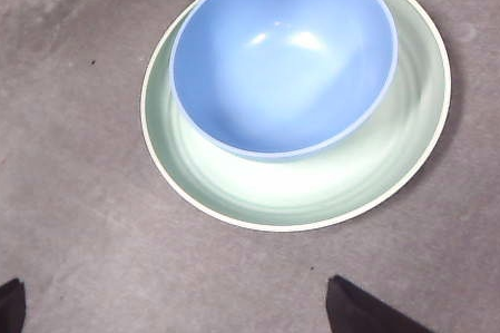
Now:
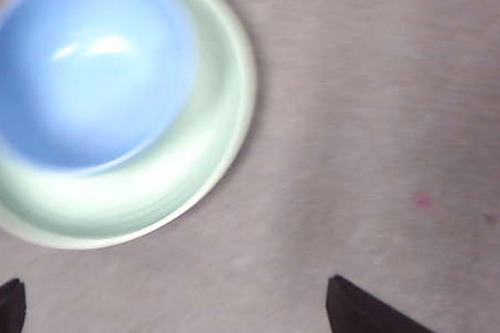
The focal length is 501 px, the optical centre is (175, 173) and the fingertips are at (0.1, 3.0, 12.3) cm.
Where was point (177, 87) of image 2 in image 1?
[369, 94]
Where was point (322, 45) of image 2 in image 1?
out of view
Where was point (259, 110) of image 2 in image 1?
[447, 135]
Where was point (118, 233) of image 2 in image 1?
[278, 222]
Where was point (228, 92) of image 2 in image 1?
[421, 109]
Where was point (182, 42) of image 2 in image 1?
[388, 52]
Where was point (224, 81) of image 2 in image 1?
[417, 97]
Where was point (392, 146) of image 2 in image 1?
out of view
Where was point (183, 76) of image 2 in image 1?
[378, 83]
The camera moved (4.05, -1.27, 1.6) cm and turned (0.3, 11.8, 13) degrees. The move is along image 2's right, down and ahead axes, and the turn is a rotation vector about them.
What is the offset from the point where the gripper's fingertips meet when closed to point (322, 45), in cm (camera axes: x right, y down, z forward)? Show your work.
Same point in image 1: out of view, so can't triangulate
Estimated depth ~ 34.5 cm
Right of the camera = (x - centre x) * depth / focal length = (322 - 175) * 34.5 / 501 = 10.1 cm
Down from the camera = (y - centre y) * depth / focal length = (45 - 173) * 34.5 / 501 = -8.8 cm
From the fingertips = (right, down, depth) - fingertips = (10.1, -8.8, 34.5) - (0.1, 3.0, 12.3) = (10.0, -11.8, 22.2) cm
If I closed now, would that point be between the fingertips? no
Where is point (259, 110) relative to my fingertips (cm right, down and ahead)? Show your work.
Same point in image 1: (447, 135)
Lens distortion: small
Without the rotation = (447, 135) rotated by (-0.3, -11.8, -13) degrees = (312, 96)
Parallax in x = 312 - 259 = 53 px
Pixels from centre = 312 - 175 = 137 px
Depth = (focal length * move right - pixels from centre * move ahead) / parallax = (501 * 4.05 - 137 * 1.6) / 53 = (2029.05 - 219.2) / 53 = 1809.85 / 53 = 34.1 cm
Right of the camera = (x - centre x) * depth / focal length = (259 - 175) * 34.1 / 501 = 5.7 cm
Down from the camera = (y - centre y) * depth / focal length = (110 - 173) * 34.1 / 501 = -4.3 cm
From the fingertips = (right, down, depth) - fingertips = (5.7, -4.3, 34.1) - (0.1, 3.0, 12.3) = (5.6, -7.3, 21.8) cm
If I closed now, would that point be between the fingertips? no
